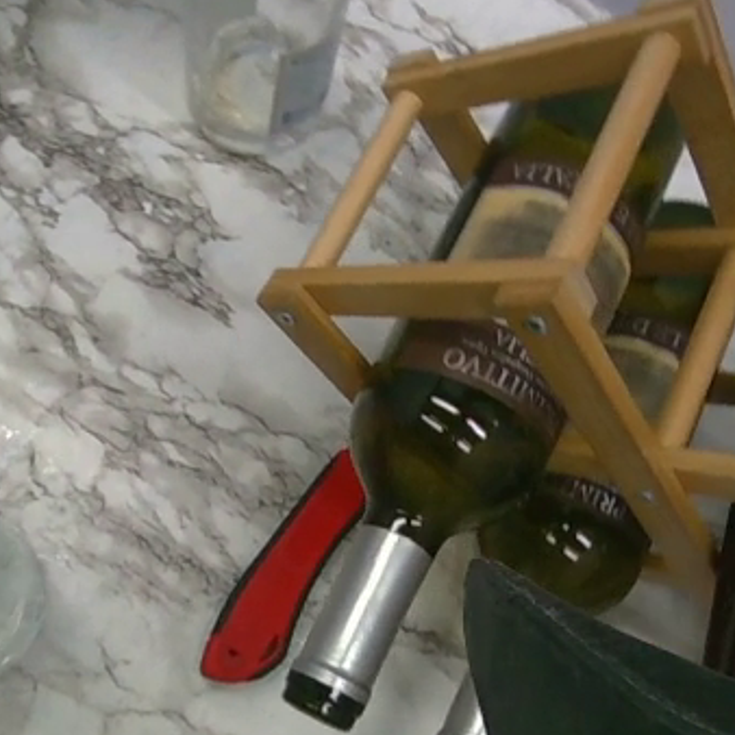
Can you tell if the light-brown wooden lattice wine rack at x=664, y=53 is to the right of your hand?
yes
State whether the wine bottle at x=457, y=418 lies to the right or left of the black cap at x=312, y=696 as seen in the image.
right
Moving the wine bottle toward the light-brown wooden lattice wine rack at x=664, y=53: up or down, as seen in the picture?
up
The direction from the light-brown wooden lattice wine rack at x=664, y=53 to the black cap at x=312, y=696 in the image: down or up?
down
